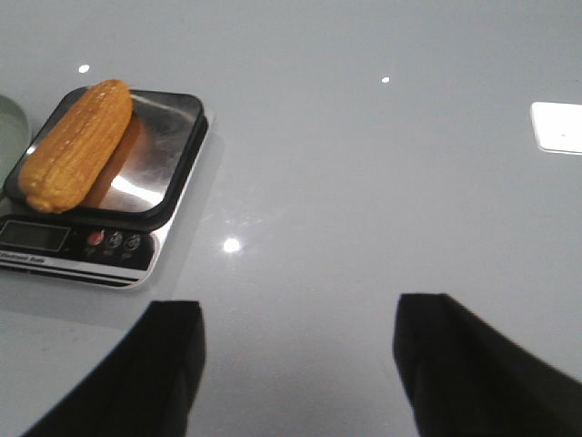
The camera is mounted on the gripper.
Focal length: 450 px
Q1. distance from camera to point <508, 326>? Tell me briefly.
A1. Somewhere near 317 millimeters.

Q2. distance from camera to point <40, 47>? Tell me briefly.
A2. Somewhere near 547 millimeters.

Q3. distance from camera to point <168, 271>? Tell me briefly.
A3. Somewhere near 351 millimeters.

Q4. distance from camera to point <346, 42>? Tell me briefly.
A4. Somewhere near 530 millimeters.

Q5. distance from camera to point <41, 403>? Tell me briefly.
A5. Somewhere near 298 millimeters.

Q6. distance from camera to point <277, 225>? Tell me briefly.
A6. Somewhere near 375 millimeters.

